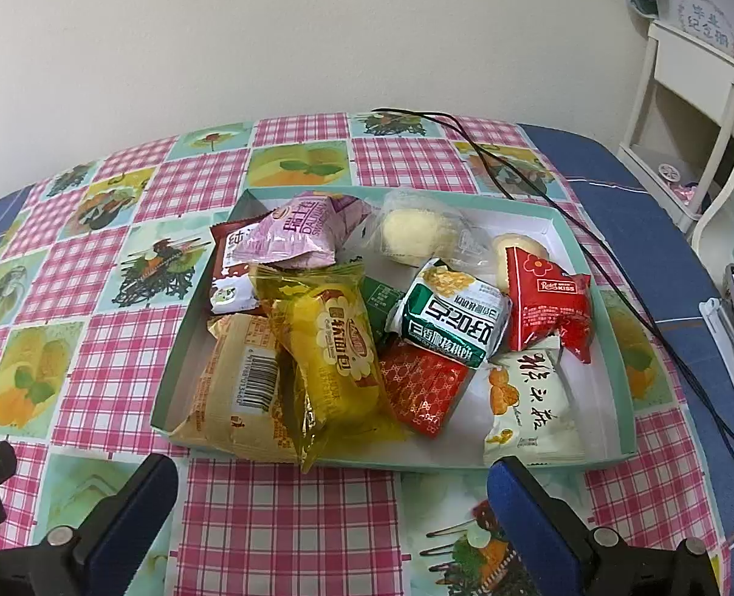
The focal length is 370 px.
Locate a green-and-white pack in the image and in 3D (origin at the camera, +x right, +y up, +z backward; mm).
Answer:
[451, 314], at (49, -9, -215)

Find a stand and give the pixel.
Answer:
(720, 339)

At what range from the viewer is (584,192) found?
400mm

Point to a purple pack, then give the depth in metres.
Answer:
(299,232), 0.218 metres

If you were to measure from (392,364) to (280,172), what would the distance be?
263mm

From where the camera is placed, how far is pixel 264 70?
1.460ft

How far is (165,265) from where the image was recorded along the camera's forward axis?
0.304 m

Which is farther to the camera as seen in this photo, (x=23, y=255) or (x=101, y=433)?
(x=23, y=255)

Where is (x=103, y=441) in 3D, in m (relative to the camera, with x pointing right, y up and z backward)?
(-0.178, -0.093, -0.194)

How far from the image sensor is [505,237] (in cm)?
27.1

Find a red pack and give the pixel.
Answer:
(554, 302)

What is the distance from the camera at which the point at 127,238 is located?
1.092 feet

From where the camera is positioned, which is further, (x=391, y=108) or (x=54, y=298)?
(x=391, y=108)

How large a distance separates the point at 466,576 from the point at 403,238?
0.215 m

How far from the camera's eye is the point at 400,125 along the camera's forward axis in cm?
46.6

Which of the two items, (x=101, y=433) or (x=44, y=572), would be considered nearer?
(x=44, y=572)

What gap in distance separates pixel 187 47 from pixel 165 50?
0.111 feet

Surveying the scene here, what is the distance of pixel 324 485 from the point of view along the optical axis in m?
0.189

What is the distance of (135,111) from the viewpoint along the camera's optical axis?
0.441 metres

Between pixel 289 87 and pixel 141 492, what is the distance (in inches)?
20.99

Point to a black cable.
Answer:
[533,186]

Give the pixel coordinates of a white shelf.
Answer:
(700,90)

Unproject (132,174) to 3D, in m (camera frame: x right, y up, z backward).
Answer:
(-0.306, 0.178, -0.411)
